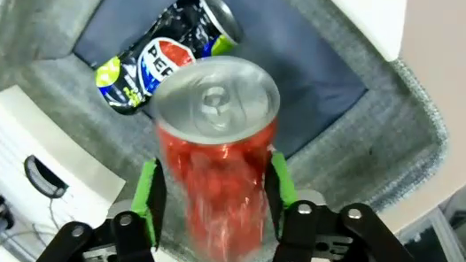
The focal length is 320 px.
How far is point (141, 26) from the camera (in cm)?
26.1
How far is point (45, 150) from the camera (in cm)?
22.5
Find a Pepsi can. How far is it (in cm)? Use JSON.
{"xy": [197, 27], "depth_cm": 20.7}
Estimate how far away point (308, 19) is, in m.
0.226
